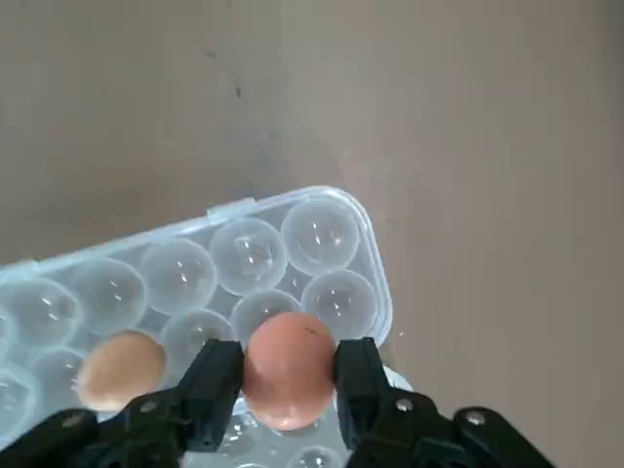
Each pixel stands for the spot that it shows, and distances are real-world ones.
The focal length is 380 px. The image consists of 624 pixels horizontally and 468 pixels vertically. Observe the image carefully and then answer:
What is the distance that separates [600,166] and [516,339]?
139 mm

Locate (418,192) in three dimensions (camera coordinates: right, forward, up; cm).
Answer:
(7.4, 26.9, 3.2)

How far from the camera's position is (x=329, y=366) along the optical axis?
0.135 metres

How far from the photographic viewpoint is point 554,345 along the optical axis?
27.3 centimetres

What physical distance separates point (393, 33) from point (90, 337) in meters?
0.294

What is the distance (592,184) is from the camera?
27.0cm

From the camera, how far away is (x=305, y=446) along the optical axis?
0.864 feet

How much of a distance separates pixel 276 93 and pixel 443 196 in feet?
0.458

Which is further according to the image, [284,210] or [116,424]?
[284,210]

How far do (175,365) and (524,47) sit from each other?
0.329m

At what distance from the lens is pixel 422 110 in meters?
0.267

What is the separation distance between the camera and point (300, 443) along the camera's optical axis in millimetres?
263

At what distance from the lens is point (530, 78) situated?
267mm

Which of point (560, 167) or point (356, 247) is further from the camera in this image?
point (560, 167)

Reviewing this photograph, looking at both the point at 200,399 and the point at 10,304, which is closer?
the point at 200,399

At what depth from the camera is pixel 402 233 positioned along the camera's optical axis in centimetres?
27.0

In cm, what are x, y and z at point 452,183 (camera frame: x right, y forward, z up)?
(9.9, 26.9, 3.9)
